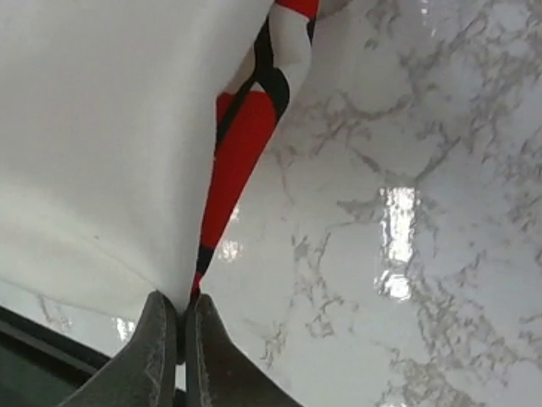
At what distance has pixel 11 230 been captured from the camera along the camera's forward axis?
19.7 centimetres

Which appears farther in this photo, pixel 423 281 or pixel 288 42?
pixel 423 281

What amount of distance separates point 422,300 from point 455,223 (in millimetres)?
30

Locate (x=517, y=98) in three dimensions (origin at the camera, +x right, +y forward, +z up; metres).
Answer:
(0.068, 0.173, 0.029)

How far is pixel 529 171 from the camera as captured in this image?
0.577 ft

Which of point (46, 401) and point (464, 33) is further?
point (46, 401)

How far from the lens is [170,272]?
142mm

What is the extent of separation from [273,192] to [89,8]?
0.10 m

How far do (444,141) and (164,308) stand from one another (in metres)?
0.11

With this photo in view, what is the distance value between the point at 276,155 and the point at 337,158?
2.5 centimetres

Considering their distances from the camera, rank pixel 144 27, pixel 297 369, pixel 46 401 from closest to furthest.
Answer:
pixel 144 27, pixel 297 369, pixel 46 401

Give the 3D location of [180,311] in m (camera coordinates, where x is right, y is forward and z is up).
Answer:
(-0.020, 0.127, -0.024)

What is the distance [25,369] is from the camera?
382 mm

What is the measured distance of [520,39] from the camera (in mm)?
168

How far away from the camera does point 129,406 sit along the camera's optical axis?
7.6 cm

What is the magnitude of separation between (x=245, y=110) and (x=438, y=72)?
0.06 m

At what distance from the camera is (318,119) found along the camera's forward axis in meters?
0.21

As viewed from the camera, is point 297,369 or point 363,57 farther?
point 297,369

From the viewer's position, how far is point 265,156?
225 mm

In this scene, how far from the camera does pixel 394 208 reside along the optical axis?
7.94 inches

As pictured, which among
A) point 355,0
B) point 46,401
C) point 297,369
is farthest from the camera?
point 46,401

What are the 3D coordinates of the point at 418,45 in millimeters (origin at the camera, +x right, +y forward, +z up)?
(44, 184, 47)

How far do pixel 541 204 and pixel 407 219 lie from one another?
0.131 feet
